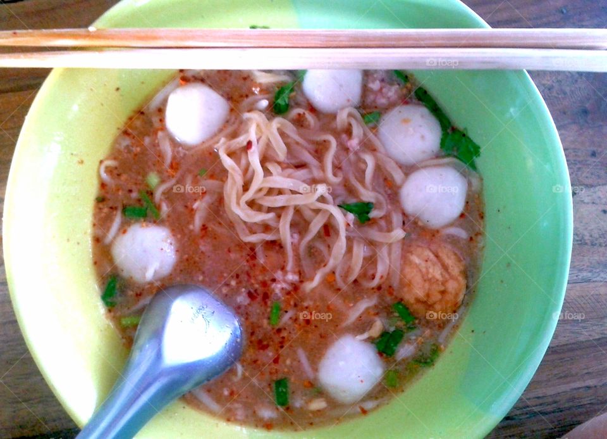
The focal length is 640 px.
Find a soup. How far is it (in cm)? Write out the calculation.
Pixel: (298, 232)
Edge pixels: (109, 156), (466, 301)
Span in pixels = √((466 - 109)² + (301 - 156)²) = 385 px
Actual span ≈ 14.2 cm
Depth = focal length · actual span / span in pixels = 640 · 14.2 / 385 = 23.6 cm
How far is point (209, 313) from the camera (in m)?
0.23
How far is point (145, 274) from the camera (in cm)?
23.5
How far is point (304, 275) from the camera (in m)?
0.24
